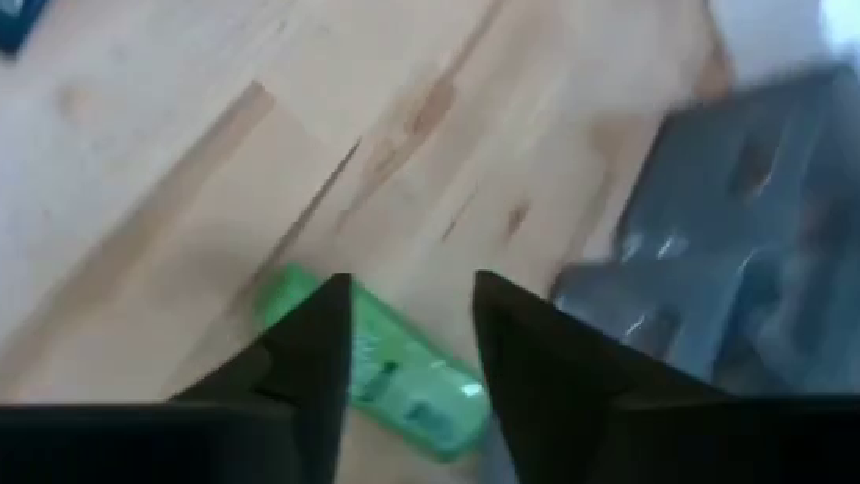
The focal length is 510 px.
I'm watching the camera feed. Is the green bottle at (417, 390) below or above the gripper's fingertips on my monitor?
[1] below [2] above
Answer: [1] below
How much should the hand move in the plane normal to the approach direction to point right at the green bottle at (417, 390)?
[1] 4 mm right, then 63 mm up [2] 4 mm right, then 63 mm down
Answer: [2] 4 mm right, then 63 mm down
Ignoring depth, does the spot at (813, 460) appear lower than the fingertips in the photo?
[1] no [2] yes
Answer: [2] yes
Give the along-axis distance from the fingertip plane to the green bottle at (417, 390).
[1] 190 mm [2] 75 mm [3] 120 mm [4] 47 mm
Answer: [4] 47 mm
